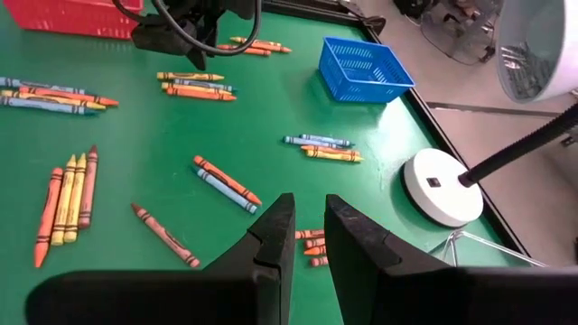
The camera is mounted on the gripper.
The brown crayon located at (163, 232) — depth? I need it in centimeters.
28.0

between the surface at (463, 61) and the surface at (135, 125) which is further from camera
surface at (463, 61)

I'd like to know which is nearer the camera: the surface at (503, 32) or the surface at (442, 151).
surface at (503, 32)

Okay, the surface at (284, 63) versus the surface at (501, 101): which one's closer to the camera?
surface at (284, 63)

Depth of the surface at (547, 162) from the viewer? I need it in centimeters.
246.1

